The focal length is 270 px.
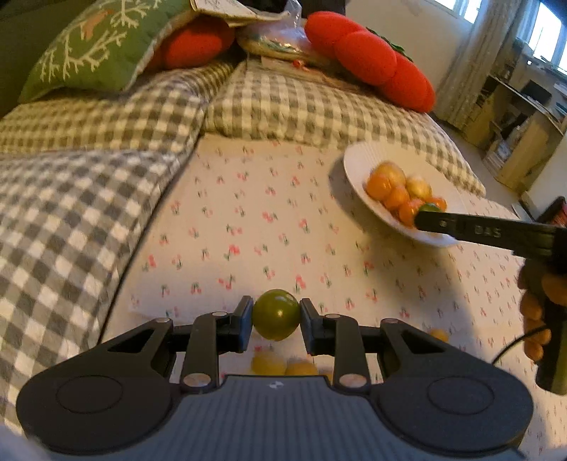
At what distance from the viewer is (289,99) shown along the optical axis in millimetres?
389

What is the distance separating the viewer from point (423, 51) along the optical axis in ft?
5.214

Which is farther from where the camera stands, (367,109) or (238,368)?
(367,109)

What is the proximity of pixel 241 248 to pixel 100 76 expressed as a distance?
0.352 metres

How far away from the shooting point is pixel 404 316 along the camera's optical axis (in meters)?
0.259

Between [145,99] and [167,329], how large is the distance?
1.227 feet

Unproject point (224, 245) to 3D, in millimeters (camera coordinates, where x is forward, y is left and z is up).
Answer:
(279, 54, -3)

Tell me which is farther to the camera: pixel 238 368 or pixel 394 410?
pixel 238 368

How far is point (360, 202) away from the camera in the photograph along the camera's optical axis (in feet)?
1.173

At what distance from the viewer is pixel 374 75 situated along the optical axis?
0.424m

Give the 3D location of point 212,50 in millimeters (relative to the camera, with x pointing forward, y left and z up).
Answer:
(441, 134, 409)

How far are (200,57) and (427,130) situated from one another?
0.495 m

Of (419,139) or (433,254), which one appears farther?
(419,139)

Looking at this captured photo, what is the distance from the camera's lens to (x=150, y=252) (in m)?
0.257

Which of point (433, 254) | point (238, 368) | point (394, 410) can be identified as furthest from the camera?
point (433, 254)

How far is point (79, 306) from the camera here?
0.567ft

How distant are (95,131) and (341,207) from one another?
0.380m

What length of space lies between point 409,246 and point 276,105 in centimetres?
29.3

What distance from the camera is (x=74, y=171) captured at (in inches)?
8.90

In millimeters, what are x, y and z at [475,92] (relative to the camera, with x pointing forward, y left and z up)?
(1515, -1750, 1316)

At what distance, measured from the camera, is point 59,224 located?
18.4 centimetres

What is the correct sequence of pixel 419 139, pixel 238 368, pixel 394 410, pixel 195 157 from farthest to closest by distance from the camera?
pixel 419 139, pixel 195 157, pixel 238 368, pixel 394 410

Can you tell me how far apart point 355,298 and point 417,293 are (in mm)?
88
